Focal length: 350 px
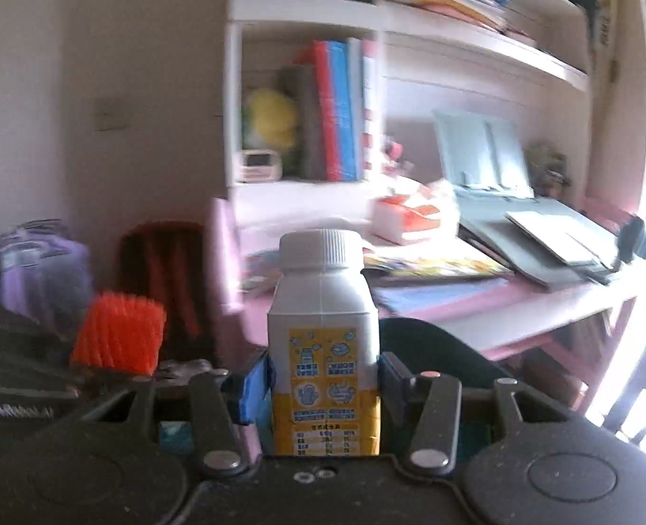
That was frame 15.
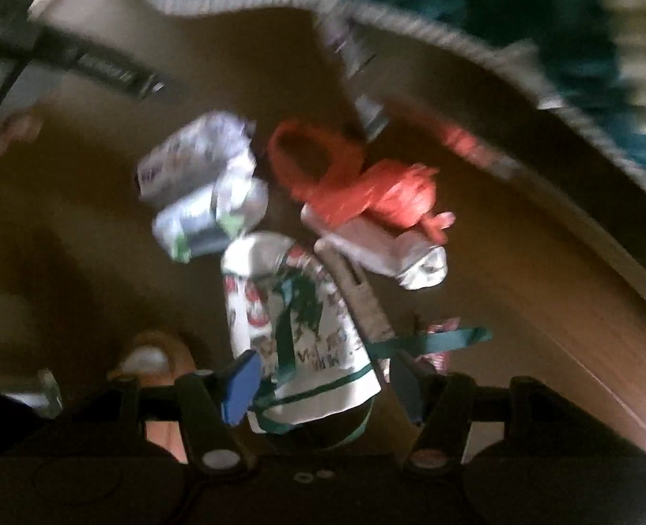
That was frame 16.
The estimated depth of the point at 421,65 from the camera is 23.9 cm.
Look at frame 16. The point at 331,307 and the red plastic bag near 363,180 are 11.7 cm apart.
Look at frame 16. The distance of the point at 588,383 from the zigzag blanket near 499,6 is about 32.9 cm.
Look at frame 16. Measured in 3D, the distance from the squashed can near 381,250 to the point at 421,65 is 16.3 cm.
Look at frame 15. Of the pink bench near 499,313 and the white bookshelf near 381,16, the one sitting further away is the white bookshelf.
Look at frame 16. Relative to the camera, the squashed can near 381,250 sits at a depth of 31.1 cm.
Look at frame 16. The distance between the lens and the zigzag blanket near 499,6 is 11.2 cm.
